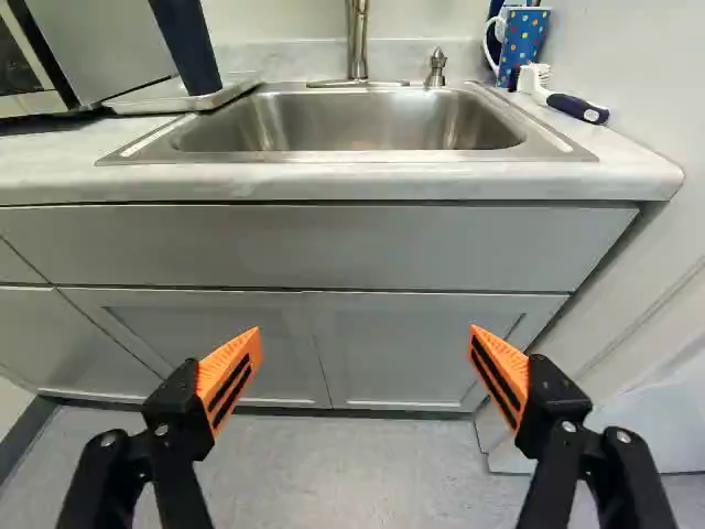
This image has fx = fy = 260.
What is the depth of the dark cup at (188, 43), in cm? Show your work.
Physical size ~ 7.4 cm
Endpoints: (170, 50), (208, 37)
Apparent size = sqrt((208 - 170)**2 + (50 - 37)**2) = 40 px
Distance from the camera = focal length * physical size / apparent size = 260 * 7.4 / 40 = 48.1 cm
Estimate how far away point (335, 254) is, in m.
0.384
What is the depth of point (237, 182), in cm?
31.1
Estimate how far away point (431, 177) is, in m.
0.300
